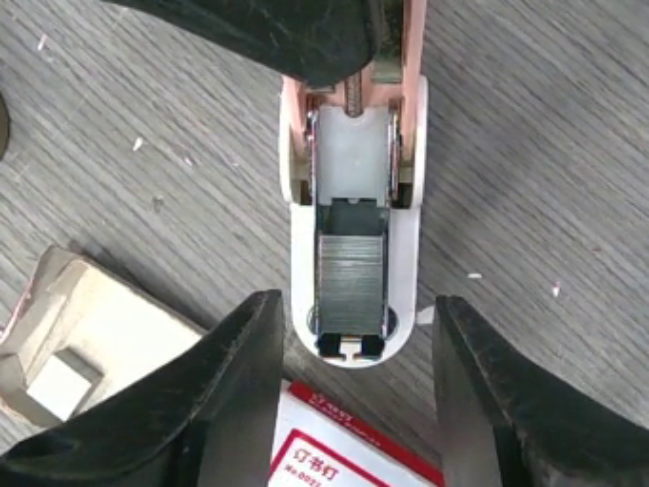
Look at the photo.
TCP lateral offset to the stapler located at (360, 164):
0.1cm to the right.
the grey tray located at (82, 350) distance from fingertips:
7.3cm.
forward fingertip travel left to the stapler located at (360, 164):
1.5cm.
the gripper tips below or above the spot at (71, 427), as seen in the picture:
Above.
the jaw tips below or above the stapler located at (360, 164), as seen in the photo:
Below.
